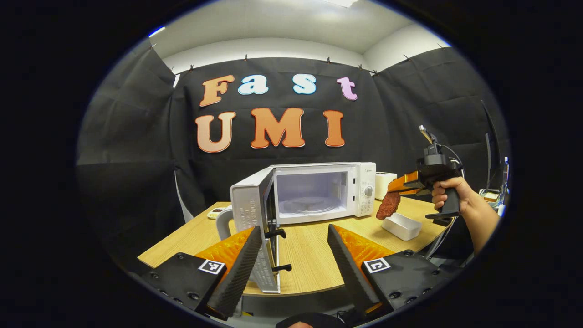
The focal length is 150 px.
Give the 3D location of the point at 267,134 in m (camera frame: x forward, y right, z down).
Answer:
(0.948, -0.157, -0.248)

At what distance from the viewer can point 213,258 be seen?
76mm

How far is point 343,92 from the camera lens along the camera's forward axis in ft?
3.44

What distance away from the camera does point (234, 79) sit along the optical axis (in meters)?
0.90

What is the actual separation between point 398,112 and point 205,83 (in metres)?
1.71

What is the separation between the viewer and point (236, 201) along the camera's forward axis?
5.50 inches

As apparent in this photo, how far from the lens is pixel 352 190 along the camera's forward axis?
1.735 ft

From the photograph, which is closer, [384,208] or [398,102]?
[384,208]

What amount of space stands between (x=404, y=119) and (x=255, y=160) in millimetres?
1328

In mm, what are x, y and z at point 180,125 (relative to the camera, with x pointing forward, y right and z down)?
(831, -833, -358)

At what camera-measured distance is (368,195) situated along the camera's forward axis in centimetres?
50.3

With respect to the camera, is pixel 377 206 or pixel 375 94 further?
pixel 375 94

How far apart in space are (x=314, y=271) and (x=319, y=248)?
10.1 centimetres

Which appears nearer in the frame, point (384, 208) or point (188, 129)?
point (384, 208)

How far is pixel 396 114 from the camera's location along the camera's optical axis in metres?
1.00

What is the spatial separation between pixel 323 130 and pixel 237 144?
622mm

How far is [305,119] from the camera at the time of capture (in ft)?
3.26

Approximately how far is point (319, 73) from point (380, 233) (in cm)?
135.6

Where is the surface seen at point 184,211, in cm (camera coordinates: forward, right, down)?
(85.2, -81.7, 39.2)

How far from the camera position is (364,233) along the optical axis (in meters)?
0.39

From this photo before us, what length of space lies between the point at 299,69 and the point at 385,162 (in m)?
1.19

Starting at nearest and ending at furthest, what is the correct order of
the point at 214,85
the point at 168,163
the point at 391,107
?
the point at 168,163 < the point at 214,85 < the point at 391,107

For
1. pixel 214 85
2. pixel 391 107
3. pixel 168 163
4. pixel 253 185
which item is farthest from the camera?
pixel 391 107
